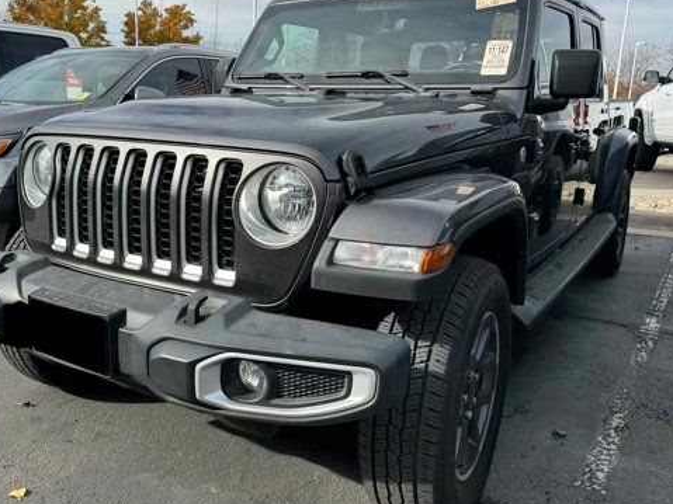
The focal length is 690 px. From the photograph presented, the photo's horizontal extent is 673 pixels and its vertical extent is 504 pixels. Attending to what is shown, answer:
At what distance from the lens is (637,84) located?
4611 cm

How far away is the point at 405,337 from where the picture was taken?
2.02 metres

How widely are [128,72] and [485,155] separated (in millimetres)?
3297

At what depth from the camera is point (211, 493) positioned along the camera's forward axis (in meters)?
2.45

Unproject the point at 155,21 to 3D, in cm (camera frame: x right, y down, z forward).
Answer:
(-1013, -1288, 3786)

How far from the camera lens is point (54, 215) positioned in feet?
7.96

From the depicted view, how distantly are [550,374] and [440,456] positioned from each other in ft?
5.69

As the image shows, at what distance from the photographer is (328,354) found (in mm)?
1763

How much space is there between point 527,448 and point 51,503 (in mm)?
1820

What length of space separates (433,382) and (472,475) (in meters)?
0.56

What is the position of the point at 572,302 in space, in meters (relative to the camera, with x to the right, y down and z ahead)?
(1.60, 0.34, 4.83)

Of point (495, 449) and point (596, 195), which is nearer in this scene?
point (495, 449)

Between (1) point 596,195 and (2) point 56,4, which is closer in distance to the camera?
(1) point 596,195

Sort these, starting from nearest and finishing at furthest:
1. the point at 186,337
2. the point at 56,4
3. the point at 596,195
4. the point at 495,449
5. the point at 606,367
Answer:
the point at 186,337 → the point at 495,449 → the point at 606,367 → the point at 596,195 → the point at 56,4

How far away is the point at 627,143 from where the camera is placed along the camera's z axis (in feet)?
16.7

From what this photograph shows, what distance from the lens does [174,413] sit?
9.85 ft

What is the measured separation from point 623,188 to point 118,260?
13.6ft

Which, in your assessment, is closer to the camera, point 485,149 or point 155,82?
point 485,149

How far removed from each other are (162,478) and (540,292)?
184 centimetres

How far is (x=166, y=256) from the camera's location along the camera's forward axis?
218cm

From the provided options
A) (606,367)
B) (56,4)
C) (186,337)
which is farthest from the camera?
(56,4)

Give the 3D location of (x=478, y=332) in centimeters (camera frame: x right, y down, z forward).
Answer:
(45, 25, 223)

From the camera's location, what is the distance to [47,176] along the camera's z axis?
2.50 meters
